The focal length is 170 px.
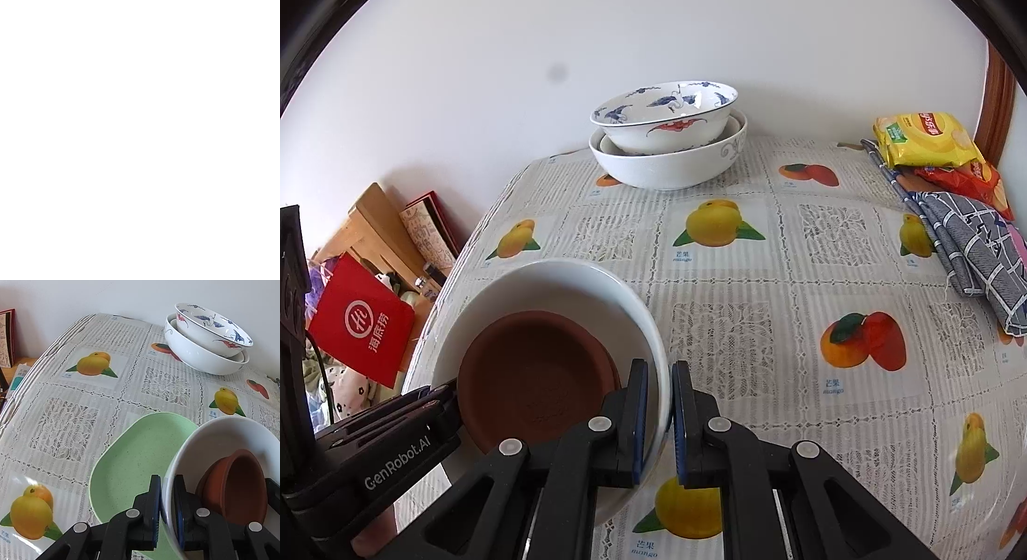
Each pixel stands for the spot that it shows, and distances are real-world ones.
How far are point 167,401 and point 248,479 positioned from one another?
17.1 centimetres

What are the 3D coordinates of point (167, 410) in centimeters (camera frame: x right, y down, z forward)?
(4.0, -1.4, 24.7)

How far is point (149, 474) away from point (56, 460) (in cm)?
10.8

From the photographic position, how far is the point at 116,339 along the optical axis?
1.089ft

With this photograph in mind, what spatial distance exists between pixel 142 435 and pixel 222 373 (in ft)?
0.722

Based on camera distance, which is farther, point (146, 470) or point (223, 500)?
point (146, 470)

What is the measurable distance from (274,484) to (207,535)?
0.095 meters

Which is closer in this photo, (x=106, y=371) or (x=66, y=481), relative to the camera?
(x=66, y=481)

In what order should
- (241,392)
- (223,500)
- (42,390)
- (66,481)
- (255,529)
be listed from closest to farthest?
(255,529)
(223,500)
(66,481)
(42,390)
(241,392)

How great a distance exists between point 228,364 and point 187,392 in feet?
0.314

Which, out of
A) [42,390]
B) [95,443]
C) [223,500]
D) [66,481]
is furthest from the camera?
[42,390]

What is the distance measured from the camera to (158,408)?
245 millimetres

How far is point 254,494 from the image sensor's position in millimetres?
105

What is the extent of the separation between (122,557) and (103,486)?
111mm

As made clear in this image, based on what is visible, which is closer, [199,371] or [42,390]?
[42,390]

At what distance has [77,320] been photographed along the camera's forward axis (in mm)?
417

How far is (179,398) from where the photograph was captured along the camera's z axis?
0.266 meters

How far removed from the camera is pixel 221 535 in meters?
0.053

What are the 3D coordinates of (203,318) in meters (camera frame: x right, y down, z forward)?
(0.144, -0.258, 0.346)

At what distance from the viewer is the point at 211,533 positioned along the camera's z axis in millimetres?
55

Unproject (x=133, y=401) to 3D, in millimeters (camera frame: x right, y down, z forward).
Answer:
(-10, -27, 244)

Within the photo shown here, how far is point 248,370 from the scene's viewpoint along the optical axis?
0.406 metres

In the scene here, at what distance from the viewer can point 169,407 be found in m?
0.251
